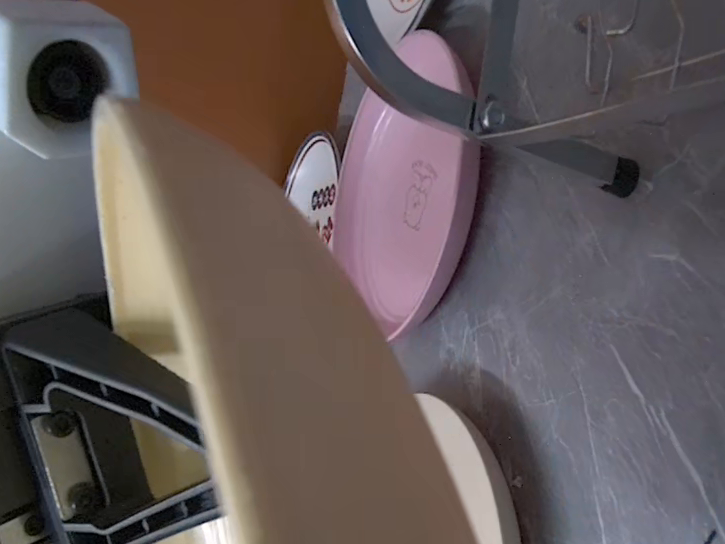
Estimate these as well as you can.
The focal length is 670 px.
Q: is pixel <2, 226> nearer to camera compared to pixel <296, 475>
A: no
Q: Estimate the camera's range to pixel <390, 378>. (Unit: centimeters) Number only.
A: 9.9
Q: distance camera pixel <53, 236>
(Unit: centimeters) Number only.
A: 20.4
Q: Please report the distance between the lens and pixel <702, 26>. (Unit: centimeters) Number only.
A: 27.9
Q: Work out how much farther pixel <552, 286> lies from the camera than pixel <596, 460> does. (Unit: centimeters) Number only.
A: 5.0
Q: Could you work out the distance between pixel <596, 460> and pixel <552, 286>? (Unit: centimeters) Number only.
A: 8.9
